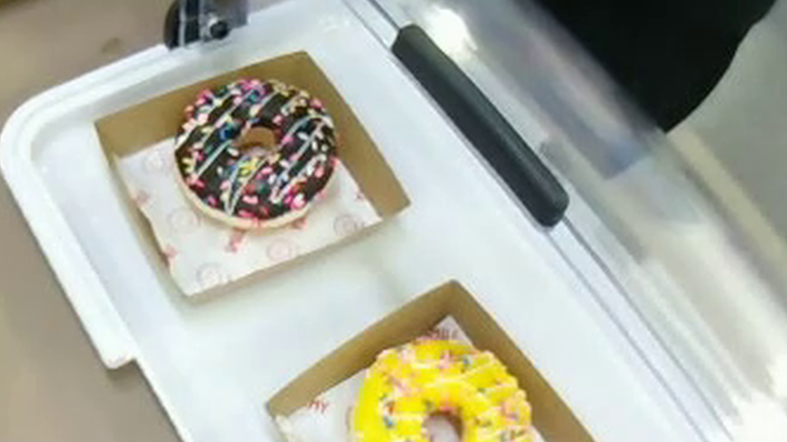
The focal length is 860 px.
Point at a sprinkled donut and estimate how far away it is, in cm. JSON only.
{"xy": [256, 143], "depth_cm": 48.1}
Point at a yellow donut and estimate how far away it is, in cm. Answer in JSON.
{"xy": [428, 379], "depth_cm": 41.9}
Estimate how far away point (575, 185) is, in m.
0.294
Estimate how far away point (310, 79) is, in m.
0.511
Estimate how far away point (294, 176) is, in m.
0.473
